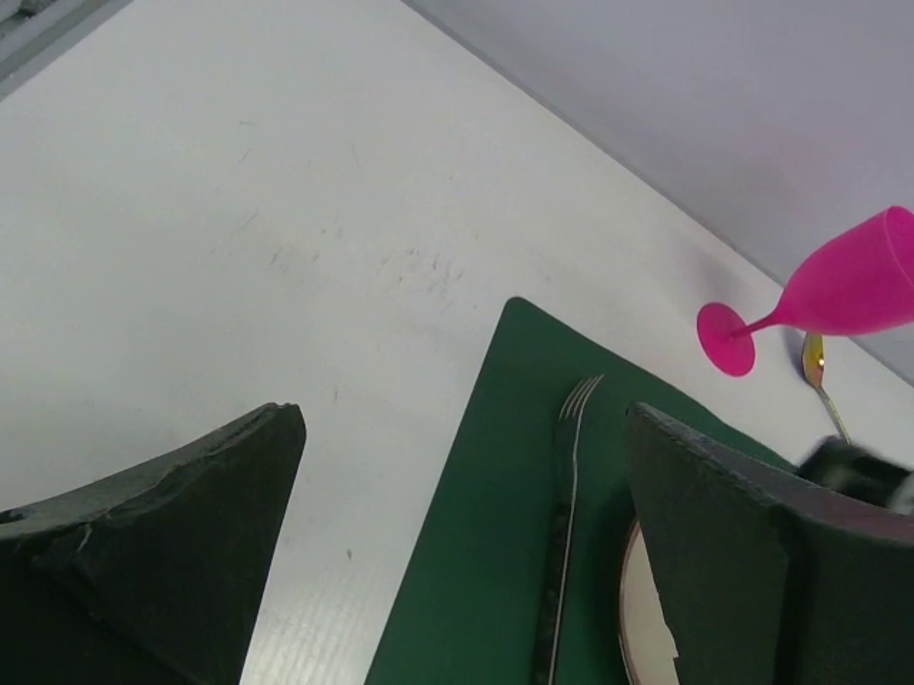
which way to nudge the arm for the fork, left or right -> right
How far apart are the fingertips and the placemat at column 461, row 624 in cm? Roughly is fine. -> around 23 cm
